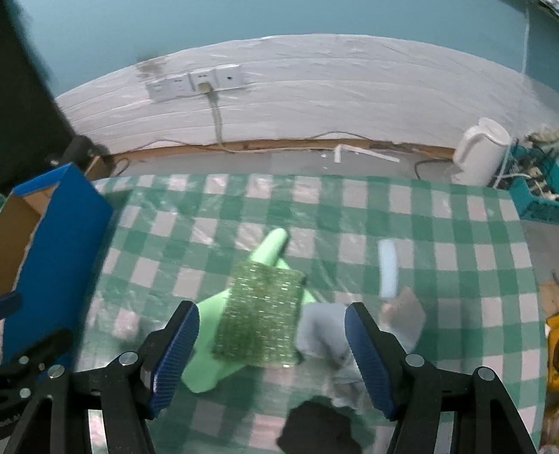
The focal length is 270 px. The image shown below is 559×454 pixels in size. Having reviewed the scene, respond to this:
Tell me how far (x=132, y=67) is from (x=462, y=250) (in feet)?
3.21

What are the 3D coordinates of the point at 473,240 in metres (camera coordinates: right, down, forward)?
(0.247, 0.013, 0.273)

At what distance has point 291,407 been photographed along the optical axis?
0.21 m

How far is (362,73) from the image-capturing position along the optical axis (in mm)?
649

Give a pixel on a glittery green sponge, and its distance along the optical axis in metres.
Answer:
(259, 316), 0.247 metres

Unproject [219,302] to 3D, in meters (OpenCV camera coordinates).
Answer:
(-0.064, 0.081, 0.273)

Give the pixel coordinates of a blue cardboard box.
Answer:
[62, 236]

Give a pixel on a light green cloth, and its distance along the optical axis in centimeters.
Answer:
(213, 366), 23.2 centimeters

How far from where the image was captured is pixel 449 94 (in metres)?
0.63

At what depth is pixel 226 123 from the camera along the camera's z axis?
86.3cm

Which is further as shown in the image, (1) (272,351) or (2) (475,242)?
(2) (475,242)

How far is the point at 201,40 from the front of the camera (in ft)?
1.98

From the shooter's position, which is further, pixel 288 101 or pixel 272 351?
pixel 288 101

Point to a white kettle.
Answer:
[481, 150]

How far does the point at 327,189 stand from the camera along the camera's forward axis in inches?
12.68

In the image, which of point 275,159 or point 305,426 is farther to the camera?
point 275,159

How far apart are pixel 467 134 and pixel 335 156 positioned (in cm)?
45.2

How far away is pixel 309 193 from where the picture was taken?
0.32 m

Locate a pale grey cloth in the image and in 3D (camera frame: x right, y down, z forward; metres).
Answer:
(319, 333), at (0.036, 0.093, 0.217)

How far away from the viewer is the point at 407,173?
81.7cm

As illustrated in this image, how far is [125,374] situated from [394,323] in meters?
0.21

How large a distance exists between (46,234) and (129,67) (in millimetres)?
734

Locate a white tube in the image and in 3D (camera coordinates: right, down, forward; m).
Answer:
(388,273), at (0.117, 0.048, 0.265)
